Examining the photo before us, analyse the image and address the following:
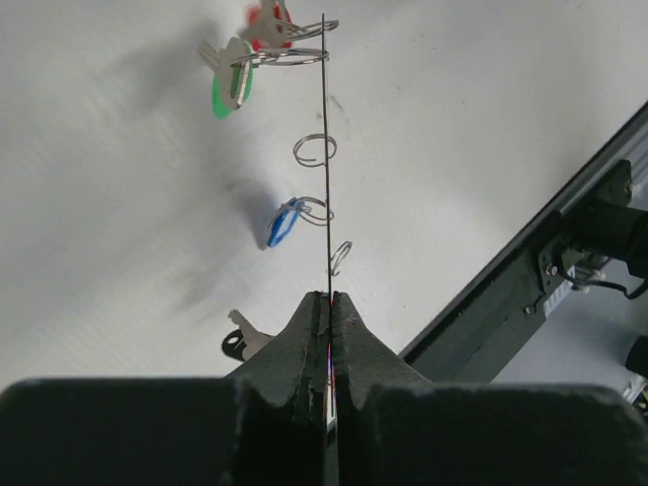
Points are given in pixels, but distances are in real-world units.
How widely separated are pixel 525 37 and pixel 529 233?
8.10 inches

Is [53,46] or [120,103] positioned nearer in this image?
[53,46]

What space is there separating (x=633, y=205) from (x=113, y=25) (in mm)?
657

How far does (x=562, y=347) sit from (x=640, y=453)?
659 millimetres

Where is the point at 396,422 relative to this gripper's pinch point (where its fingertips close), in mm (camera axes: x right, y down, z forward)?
(3, -6, -117)

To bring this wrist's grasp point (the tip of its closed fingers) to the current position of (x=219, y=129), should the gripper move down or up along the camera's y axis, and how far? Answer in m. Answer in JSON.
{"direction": "up", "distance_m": 0.088}

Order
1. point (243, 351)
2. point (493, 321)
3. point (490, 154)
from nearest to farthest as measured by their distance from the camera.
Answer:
point (243, 351) < point (490, 154) < point (493, 321)

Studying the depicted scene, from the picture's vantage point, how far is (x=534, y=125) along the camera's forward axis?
42.6 cm

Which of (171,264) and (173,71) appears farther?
(171,264)

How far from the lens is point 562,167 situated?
477 mm

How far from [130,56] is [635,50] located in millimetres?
536

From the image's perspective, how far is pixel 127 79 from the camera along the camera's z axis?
23.6 centimetres

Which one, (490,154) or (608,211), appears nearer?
(490,154)

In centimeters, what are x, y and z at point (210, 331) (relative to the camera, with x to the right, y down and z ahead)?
(-7.8, 6.1, 30.4)

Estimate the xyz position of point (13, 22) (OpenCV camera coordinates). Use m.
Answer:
(-0.143, -0.102, 0.206)

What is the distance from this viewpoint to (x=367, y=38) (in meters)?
0.303

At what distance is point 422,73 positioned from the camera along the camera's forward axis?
33.7cm

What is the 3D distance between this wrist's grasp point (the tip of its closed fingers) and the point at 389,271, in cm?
23.5

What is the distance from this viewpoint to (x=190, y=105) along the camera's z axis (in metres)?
0.256

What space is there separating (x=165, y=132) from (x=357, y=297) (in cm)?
19.8

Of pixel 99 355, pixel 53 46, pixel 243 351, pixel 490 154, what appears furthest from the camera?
pixel 490 154

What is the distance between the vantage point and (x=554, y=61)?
41.6 cm

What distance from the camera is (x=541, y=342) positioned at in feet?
1.844

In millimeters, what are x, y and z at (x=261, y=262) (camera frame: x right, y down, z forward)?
(-43, 14, 310)

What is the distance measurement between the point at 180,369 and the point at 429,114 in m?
0.268

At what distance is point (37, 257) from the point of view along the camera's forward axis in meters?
0.237

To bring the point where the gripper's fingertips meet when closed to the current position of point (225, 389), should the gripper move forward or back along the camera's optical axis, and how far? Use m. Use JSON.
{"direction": "back", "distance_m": 0.116}
